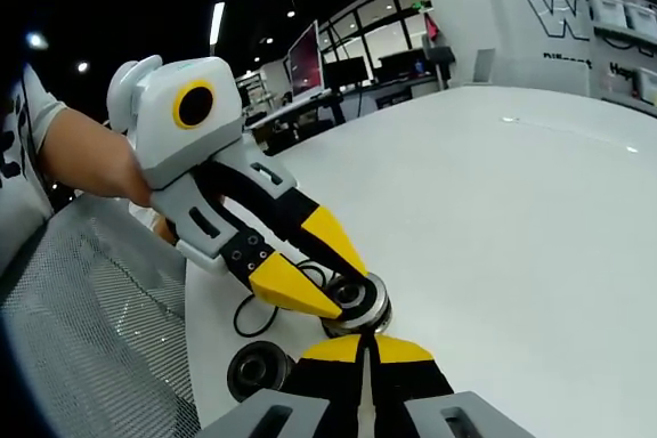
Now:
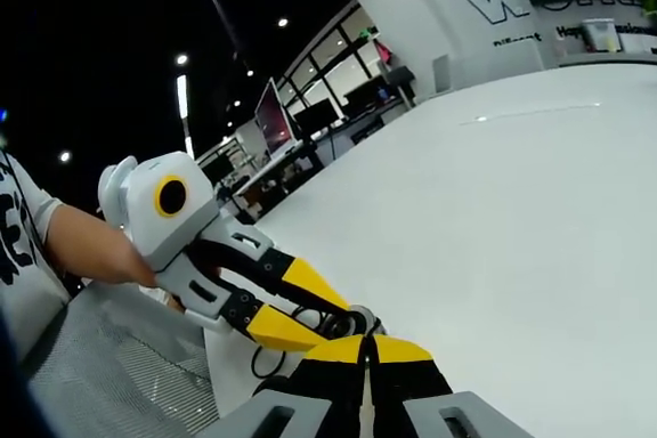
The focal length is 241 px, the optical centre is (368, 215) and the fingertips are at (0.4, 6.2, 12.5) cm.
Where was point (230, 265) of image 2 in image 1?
[241, 197]
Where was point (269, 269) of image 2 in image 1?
[288, 212]
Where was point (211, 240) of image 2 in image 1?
[226, 165]
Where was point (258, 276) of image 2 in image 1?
[272, 217]
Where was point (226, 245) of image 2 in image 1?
[243, 175]
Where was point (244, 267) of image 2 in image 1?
[258, 203]
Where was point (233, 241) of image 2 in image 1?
[251, 171]
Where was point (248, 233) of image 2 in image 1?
[269, 165]
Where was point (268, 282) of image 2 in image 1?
[282, 226]
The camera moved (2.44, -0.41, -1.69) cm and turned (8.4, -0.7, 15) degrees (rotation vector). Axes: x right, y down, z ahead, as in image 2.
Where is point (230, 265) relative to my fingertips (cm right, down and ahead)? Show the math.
Match in image 1: (241, 197)
Lens distortion: too large to triangulate
Depth by eye ≈ 15.7 cm
Right of the camera ≈ -10.3 cm
Down from the camera ≈ 3.7 cm
Offset = (right, down, depth) − fingertips = (-10.3, 3.7, 15.7) − (0.4, 6.2, 12.5) = (-10.7, -2.5, 3.2) cm
Is that point where the fingertips would close? no
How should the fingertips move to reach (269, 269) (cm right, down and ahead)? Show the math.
Match in image 1: (288, 212)
Lens distortion: too large to triangulate
Depth by eye ≈ 14.5 cm
Right of the camera ≈ -6.4 cm
Down from the camera ≈ 3.6 cm
Offset = (right, down, depth) − fingertips = (-6.4, 3.6, 14.5) − (0.4, 6.2, 12.5) = (-6.8, -2.6, 2.0) cm
Is that point where the fingertips would close? no
